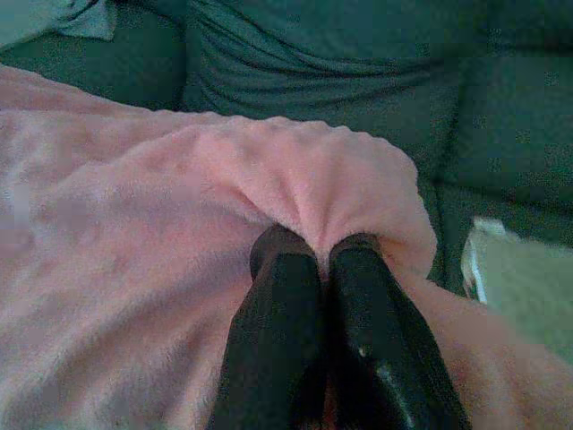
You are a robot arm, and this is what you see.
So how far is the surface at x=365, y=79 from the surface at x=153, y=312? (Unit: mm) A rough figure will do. 573
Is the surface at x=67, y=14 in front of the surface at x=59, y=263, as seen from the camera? No
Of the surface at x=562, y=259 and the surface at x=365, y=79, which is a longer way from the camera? surface at x=365, y=79
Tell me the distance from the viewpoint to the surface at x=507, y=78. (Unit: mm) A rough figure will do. 568
